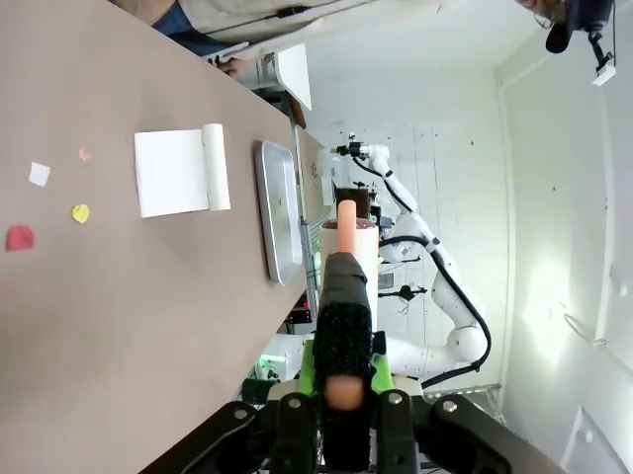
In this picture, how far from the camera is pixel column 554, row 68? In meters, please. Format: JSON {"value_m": 2.15}
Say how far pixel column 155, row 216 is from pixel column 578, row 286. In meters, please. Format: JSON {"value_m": 2.88}
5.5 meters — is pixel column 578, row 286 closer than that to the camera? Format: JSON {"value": true}
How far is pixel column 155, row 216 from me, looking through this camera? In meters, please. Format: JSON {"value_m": 0.42}
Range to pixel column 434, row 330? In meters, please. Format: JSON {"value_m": 3.79}
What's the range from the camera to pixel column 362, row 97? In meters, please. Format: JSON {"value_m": 3.77}
